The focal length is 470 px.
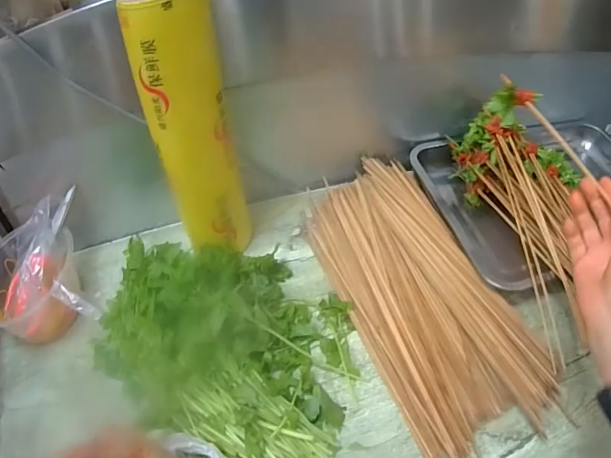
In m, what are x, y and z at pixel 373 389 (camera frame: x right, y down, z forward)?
(0.070, 0.171, 0.473)

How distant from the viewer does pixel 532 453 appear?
0.41 m

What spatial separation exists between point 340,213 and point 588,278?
1.171 ft

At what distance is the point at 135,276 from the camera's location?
1.784ft

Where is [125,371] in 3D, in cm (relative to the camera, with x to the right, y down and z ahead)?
(-21.7, 15.6, 49.6)

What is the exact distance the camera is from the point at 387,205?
63.2 cm

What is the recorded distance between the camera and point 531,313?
51.6 centimetres

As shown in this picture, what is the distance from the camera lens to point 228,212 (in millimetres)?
566

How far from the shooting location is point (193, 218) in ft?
1.81

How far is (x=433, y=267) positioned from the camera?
0.55 meters

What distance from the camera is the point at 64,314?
550 mm

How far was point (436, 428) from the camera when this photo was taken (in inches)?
17.30

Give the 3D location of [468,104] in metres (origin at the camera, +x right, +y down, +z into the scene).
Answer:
(0.244, -0.198, 0.672)
